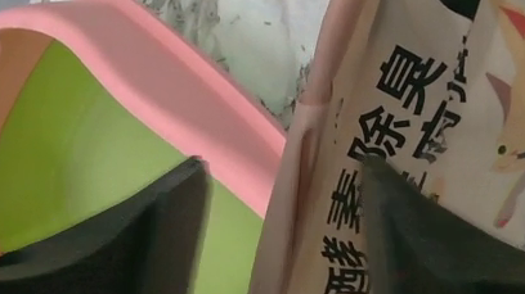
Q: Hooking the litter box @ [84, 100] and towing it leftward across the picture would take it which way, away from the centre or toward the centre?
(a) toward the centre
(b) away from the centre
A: b
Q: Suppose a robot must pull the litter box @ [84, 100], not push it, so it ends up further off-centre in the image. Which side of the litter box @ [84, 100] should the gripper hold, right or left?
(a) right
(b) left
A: b
